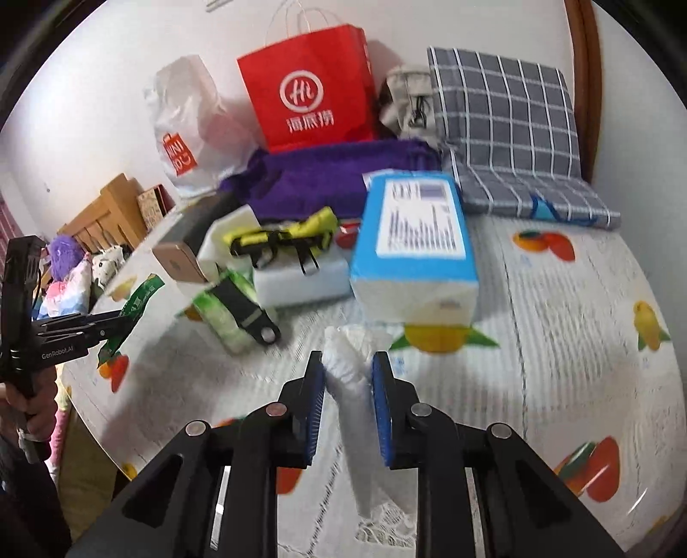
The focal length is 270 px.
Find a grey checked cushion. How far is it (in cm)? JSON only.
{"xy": [507, 125], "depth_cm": 29.8}
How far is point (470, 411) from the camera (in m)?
0.152
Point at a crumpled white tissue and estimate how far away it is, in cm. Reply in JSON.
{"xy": [350, 356], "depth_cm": 11.6}
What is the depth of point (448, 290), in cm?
16.8
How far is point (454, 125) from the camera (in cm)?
31.8
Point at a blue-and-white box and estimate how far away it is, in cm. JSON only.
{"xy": [414, 245], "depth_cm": 18.3}
